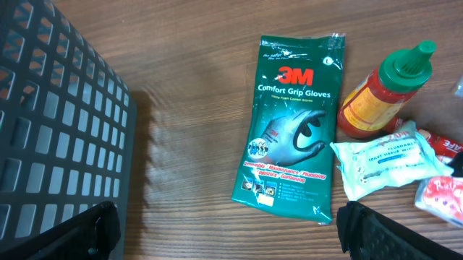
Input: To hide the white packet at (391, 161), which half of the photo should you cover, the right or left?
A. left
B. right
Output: B. right
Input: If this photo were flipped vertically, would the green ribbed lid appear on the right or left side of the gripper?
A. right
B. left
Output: A. right
